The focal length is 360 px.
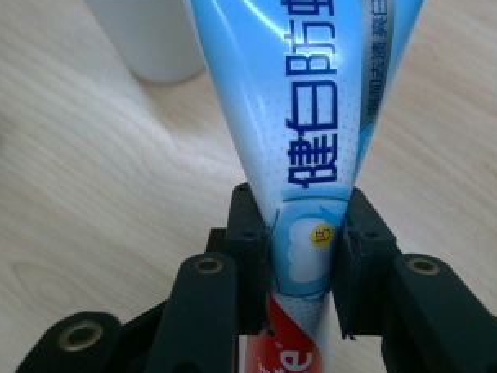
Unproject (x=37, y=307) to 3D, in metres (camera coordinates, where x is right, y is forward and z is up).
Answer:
(-0.131, 0.224, -0.074)

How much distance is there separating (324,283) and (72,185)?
205 mm

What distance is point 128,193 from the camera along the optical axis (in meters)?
0.24

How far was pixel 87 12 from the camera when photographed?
26.4 cm

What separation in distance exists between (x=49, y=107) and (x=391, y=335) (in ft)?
0.85

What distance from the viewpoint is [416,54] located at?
260 mm

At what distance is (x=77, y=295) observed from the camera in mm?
225

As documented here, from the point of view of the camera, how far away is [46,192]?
0.783 feet

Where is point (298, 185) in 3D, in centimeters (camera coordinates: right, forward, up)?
(1.1, 7.7, 0.0)

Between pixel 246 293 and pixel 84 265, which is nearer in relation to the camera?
pixel 246 293

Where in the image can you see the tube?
(301, 113)

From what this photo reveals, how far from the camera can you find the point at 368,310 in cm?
7.6

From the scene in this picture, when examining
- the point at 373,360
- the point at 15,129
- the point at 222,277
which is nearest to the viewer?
the point at 222,277

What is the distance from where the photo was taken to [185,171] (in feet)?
0.80

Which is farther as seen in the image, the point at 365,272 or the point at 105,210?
the point at 105,210

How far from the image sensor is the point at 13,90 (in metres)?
0.25

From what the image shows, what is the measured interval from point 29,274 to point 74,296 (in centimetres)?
3.2

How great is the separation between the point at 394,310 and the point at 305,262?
22 mm
